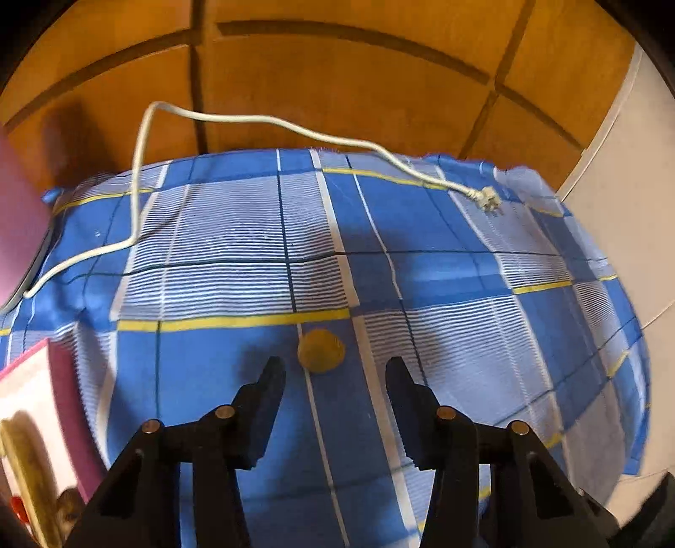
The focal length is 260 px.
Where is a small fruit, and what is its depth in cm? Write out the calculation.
Position in the image: (321, 351)
Opposite edges: (297, 350), (346, 350)
Apparent span = 346 - 297 = 49 px
Real span ≈ 2.8 cm
Depth = focal length × real span / apparent span = 260 × 2.8 / 49 = 14.9 cm
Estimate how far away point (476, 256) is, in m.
0.233
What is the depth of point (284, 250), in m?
0.193
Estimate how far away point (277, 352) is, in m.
0.153
